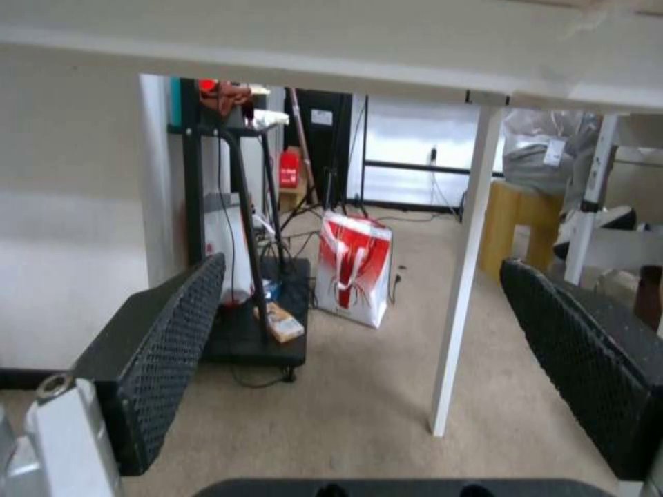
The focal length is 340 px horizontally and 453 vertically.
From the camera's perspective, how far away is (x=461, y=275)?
790 mm

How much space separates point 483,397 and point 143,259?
3.426 feet

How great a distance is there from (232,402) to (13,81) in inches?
30.61

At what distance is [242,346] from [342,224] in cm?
53.2

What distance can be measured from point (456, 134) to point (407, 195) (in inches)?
21.87

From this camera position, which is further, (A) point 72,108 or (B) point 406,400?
(B) point 406,400

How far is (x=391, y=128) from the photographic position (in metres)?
2.804

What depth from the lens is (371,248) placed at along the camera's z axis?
128.7cm

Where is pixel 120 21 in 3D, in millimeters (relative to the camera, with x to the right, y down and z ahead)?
(-142, -113, 220)

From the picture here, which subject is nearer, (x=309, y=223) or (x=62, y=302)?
(x=62, y=302)

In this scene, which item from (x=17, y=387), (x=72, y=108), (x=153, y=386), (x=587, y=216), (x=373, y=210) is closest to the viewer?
(x=153, y=386)

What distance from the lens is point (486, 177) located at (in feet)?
2.432

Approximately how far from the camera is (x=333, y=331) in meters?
1.311

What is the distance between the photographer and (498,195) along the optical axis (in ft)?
5.962

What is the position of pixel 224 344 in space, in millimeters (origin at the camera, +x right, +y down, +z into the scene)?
(-344, 225, 1051)

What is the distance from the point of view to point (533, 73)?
246 mm

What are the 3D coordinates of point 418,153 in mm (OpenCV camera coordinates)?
(720, -609, 2869)

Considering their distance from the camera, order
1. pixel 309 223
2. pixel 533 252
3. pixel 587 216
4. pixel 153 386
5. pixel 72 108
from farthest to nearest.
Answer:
pixel 309 223, pixel 533 252, pixel 587 216, pixel 72 108, pixel 153 386

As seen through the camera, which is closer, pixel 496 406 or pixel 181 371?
pixel 181 371

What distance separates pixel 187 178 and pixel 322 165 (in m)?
1.906

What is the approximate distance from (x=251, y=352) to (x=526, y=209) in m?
1.490

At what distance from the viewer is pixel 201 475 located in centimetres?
76.7

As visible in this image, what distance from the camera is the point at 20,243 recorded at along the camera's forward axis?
2.747 ft
